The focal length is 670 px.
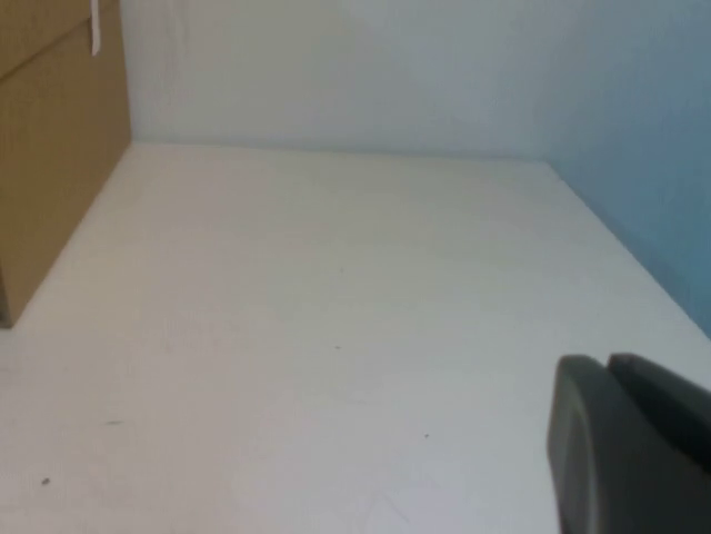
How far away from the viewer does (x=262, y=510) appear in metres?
0.322

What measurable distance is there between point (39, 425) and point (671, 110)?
2.356ft

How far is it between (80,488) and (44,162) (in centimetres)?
25.9

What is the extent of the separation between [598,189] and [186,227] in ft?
1.655

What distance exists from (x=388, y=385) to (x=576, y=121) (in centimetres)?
49.4

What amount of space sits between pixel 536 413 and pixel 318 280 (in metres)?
0.192

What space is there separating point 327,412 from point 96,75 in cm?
39.3

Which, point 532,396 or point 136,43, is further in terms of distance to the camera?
point 136,43

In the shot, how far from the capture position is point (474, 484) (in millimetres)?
347

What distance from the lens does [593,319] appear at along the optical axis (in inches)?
19.59

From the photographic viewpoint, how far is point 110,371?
40.3cm

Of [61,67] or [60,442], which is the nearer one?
[60,442]

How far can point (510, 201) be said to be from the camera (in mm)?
677

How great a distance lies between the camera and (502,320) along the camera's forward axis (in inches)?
19.12

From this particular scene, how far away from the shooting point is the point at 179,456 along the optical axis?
34.8cm

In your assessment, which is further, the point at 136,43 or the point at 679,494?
the point at 136,43

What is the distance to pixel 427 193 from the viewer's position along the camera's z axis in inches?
26.77

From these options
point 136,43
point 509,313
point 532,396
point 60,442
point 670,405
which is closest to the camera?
point 670,405

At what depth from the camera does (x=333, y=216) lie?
0.615 metres

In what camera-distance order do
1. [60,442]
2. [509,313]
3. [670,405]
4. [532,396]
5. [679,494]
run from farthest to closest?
[509,313], [532,396], [60,442], [670,405], [679,494]

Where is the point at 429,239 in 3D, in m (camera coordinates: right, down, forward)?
(0.073, -0.031, 0.590)

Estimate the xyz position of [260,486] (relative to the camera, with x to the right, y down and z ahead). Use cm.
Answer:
(-4.3, 10.5, 33.5)

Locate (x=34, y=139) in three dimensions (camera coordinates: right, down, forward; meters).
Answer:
(-0.214, -0.093, 0.465)
